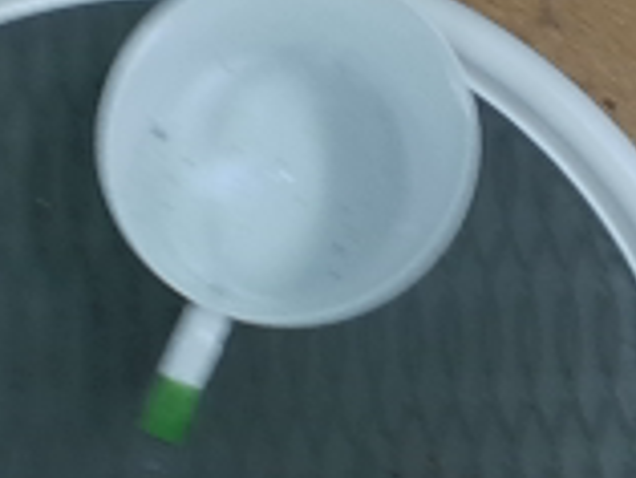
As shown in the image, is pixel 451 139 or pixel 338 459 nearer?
pixel 451 139

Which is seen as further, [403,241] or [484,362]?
[484,362]

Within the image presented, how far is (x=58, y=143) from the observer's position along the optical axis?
12.50 inches

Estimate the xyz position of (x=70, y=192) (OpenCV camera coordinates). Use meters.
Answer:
(-0.064, -0.012, 0.317)

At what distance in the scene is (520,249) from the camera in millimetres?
322

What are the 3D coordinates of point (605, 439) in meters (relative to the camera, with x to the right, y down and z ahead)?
(0.072, 0.050, 0.318)

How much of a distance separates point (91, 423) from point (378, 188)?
3.69 inches

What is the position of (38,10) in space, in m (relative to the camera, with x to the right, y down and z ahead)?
(-0.073, -0.060, 0.319)

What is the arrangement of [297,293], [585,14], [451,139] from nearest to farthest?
[451,139], [297,293], [585,14]

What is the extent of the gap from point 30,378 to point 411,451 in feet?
0.321

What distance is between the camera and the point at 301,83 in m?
0.306

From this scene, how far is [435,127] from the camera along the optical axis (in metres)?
0.262

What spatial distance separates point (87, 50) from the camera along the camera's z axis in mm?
320

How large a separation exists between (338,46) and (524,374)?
9.8 cm

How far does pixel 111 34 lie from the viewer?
32.0 centimetres

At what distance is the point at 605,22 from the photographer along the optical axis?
0.515m

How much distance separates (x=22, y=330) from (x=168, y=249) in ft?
0.159

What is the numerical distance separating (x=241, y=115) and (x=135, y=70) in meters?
0.066

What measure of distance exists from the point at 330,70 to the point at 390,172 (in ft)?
0.098

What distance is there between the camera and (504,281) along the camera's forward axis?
32.1cm

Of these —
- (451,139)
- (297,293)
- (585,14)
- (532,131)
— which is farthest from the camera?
(585,14)

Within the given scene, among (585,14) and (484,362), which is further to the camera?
(585,14)

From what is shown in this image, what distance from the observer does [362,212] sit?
0.301 meters
